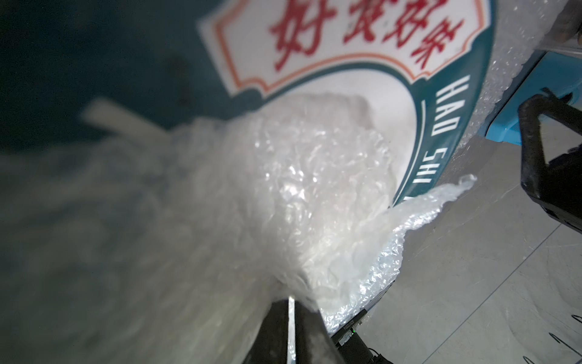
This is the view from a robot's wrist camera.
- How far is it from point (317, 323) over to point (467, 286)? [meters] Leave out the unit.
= 0.742
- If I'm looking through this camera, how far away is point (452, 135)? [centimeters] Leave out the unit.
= 10.6
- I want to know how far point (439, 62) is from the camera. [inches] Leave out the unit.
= 2.8
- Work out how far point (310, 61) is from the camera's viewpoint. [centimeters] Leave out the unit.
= 5.1
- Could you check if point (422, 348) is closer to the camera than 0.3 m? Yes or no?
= no
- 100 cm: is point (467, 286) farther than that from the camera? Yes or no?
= no
